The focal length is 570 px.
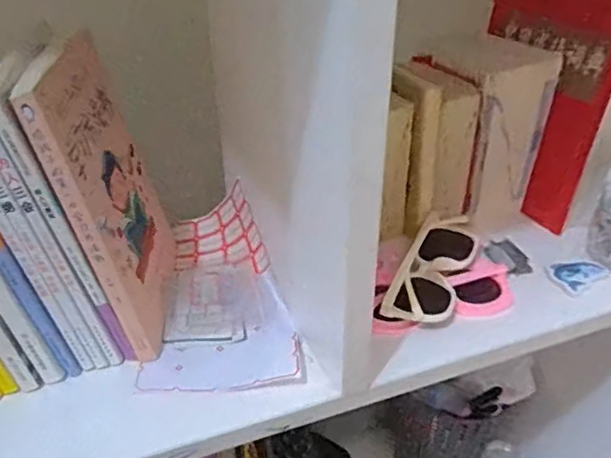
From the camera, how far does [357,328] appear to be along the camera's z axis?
1.167 feet

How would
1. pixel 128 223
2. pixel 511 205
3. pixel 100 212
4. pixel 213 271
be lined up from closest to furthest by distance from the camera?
pixel 100 212
pixel 128 223
pixel 213 271
pixel 511 205

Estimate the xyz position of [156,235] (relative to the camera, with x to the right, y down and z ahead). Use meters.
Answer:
(-0.128, 0.006, 0.475)

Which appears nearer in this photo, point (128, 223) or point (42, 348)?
point (42, 348)

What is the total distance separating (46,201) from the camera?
1.080ft

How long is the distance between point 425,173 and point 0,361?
0.37 metres

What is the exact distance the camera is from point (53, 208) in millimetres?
332

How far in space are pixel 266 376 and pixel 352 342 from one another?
0.07 m

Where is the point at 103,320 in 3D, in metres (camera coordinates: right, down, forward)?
(-0.143, 0.065, 0.384)

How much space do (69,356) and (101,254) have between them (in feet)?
0.29

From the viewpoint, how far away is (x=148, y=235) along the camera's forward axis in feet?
1.48

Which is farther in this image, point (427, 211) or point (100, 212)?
point (427, 211)

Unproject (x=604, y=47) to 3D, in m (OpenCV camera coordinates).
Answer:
(0.219, -0.136, 0.484)

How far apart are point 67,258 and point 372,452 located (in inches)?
23.23

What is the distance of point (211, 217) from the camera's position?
53.9 centimetres

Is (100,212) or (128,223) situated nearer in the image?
(100,212)

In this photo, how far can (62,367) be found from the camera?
1.271 ft

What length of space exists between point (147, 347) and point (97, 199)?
118 mm

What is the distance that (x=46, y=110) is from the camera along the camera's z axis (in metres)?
0.32

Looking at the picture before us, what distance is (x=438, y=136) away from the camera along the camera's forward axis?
0.50 metres

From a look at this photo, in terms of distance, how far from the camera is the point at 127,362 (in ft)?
1.33

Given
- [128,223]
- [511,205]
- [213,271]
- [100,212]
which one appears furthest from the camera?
[511,205]

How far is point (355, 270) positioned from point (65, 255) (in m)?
0.18
